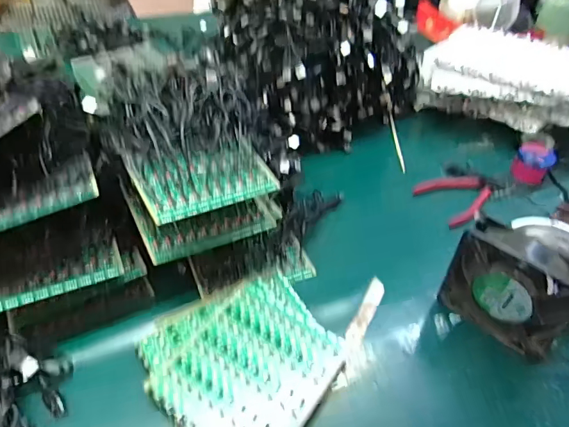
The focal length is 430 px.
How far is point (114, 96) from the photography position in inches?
19.01

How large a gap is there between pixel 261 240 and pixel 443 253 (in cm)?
23.6

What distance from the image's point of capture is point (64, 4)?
99.5cm

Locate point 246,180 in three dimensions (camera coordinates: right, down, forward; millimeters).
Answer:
(-42, -37, 477)

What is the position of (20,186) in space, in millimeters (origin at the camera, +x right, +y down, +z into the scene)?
(-261, -26, 428)

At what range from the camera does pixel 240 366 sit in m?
0.429

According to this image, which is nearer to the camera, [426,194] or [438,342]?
[438,342]

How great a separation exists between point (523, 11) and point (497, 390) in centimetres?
87.4

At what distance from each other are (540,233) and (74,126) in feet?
1.851

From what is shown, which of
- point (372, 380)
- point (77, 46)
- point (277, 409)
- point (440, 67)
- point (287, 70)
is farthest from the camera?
point (77, 46)

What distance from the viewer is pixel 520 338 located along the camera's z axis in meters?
0.460

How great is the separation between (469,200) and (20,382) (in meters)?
0.578

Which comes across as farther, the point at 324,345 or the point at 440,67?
the point at 440,67

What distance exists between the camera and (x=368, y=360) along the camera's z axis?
458 mm

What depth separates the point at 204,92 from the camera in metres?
0.501

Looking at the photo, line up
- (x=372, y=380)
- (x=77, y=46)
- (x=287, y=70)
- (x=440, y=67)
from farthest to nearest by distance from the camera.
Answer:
(x=77, y=46) > (x=440, y=67) > (x=287, y=70) > (x=372, y=380)

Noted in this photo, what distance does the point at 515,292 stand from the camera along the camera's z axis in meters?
0.429

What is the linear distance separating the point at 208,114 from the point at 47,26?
2.303 feet

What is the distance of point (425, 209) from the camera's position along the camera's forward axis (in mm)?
625

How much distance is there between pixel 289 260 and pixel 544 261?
28.1cm

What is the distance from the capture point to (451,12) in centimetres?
100.9

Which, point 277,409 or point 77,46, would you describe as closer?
point 277,409

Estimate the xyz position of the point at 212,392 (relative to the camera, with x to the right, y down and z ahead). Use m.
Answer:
(-0.068, 0.169, 0.408)
